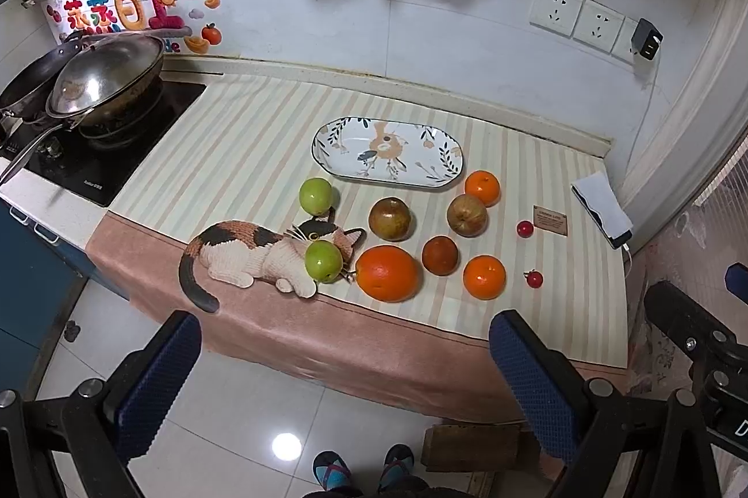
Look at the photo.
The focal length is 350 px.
Is the statement that the plate at (x=374, y=150) outsizes the green fruit at (x=323, y=259) in real life untrue?
[A] yes
[B] no
[B]
Which should you avoid if you want the larger object, the green fruit at (x=323, y=259) or the plate at (x=374, y=150)?
[A] the green fruit
[B] the plate
[A]
